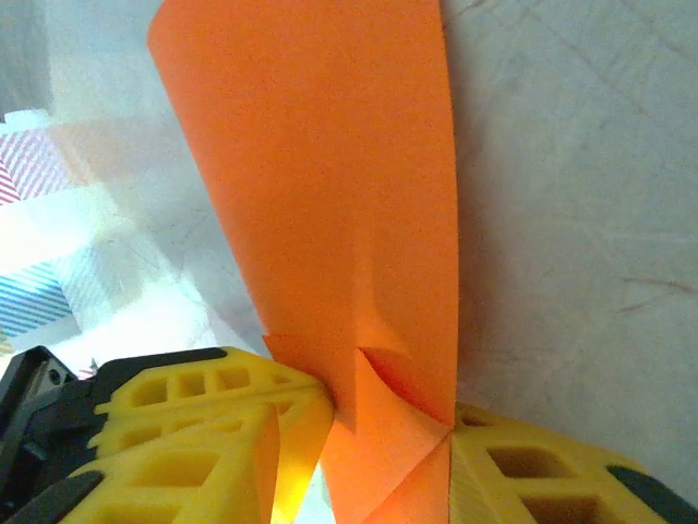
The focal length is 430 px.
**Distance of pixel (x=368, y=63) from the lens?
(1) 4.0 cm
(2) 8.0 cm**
2

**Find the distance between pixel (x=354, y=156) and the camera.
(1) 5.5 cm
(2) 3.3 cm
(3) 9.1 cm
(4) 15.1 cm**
3

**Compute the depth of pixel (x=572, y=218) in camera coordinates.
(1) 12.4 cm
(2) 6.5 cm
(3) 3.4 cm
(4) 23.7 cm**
2

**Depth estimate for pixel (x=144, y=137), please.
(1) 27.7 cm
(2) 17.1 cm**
2

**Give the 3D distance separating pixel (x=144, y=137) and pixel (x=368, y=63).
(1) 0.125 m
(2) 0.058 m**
1

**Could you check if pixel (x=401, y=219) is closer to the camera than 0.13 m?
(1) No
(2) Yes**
2

